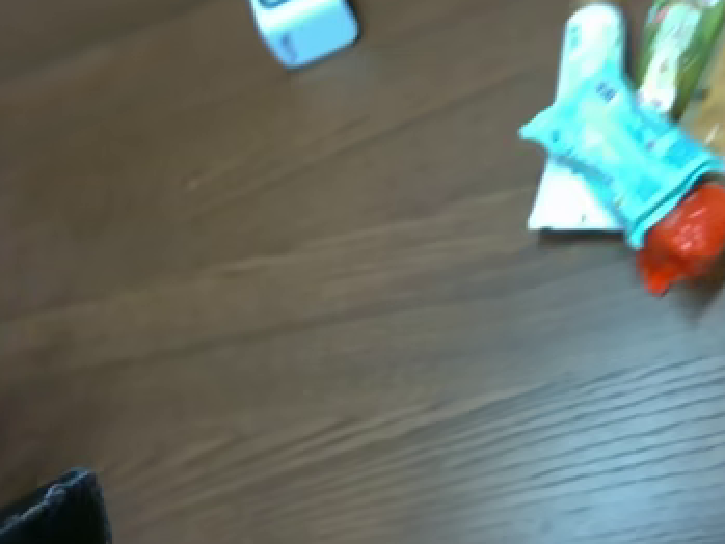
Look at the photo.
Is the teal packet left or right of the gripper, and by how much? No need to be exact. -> Right: 14 cm.
